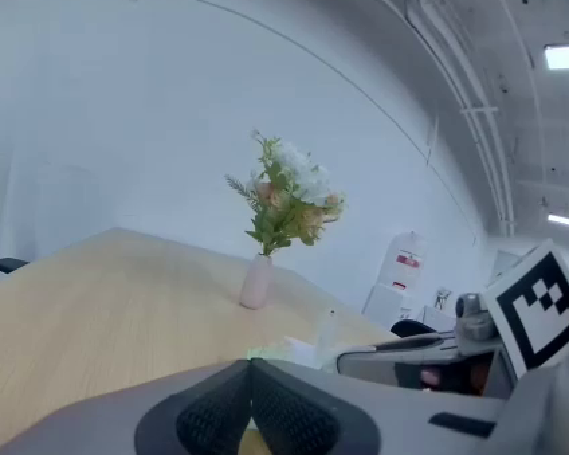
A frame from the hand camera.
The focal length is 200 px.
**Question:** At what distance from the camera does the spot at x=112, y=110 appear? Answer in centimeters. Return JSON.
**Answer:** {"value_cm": 68.2}

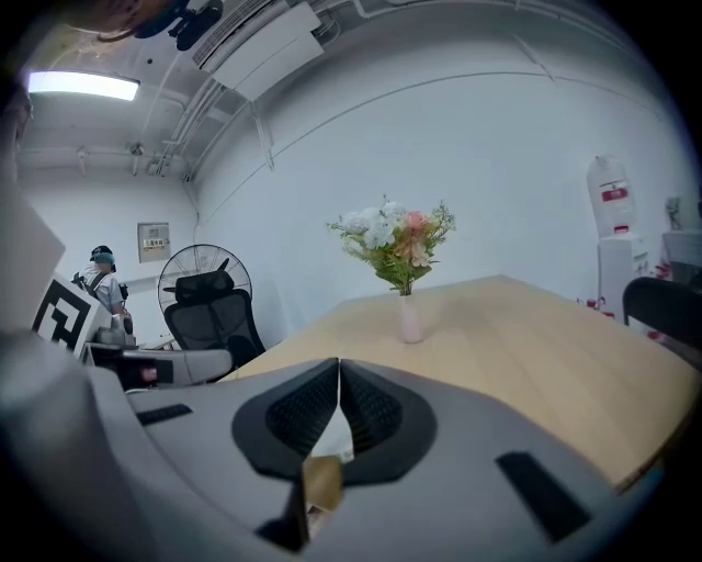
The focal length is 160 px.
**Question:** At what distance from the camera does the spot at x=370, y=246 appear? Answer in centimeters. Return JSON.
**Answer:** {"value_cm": 30.3}

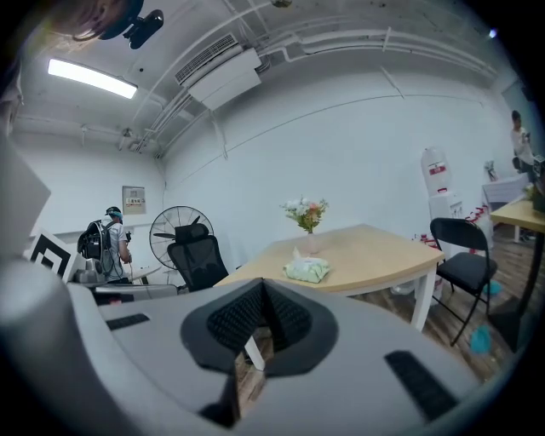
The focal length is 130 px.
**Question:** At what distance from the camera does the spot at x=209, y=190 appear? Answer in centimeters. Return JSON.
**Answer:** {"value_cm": 183.6}

